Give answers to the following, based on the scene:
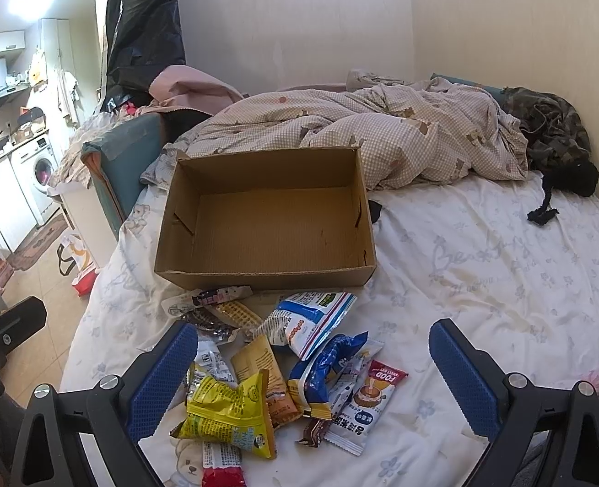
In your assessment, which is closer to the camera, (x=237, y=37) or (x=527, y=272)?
(x=527, y=272)

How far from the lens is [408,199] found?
1.842ft

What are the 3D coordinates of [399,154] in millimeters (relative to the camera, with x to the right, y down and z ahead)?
(207, -185, 539)

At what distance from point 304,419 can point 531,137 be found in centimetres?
101.4

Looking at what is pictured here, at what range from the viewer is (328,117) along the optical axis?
0.72m

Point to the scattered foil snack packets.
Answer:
(259, 367)

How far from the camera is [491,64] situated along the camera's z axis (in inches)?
36.30

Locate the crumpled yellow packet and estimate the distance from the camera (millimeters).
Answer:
(229,413), 209 millimeters

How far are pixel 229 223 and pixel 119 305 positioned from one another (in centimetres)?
24.0

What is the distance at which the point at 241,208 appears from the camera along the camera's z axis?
1.545ft

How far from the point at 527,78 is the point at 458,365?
1362 millimetres

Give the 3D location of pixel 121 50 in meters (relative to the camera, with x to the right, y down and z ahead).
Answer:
(-0.760, -0.799, 0.793)

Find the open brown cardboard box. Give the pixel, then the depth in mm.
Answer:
(270, 217), 461 mm

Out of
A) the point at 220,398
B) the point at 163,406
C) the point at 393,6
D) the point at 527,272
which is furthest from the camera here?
the point at 393,6

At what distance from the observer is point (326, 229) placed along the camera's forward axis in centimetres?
44.8

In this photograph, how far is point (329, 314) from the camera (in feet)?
0.99

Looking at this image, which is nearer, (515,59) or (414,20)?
(515,59)

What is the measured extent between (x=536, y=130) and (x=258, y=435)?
1.09 meters

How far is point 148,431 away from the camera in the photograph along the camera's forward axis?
64 millimetres

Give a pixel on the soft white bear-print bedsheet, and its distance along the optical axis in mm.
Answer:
(485, 267), 364 mm

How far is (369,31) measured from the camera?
1407mm
